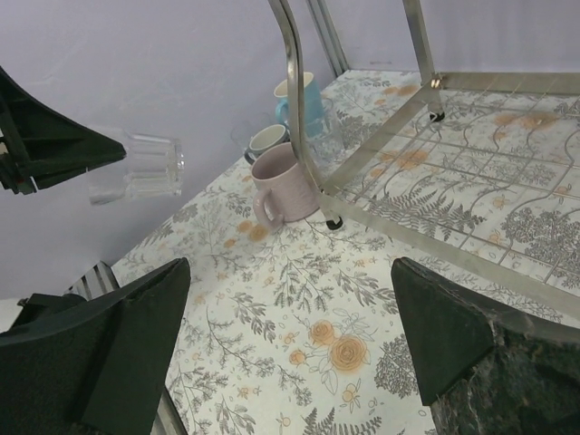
Q: how far are the fingertips from the pale lilac mug? [cm] No need to be exact. Return JSON.
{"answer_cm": 37}
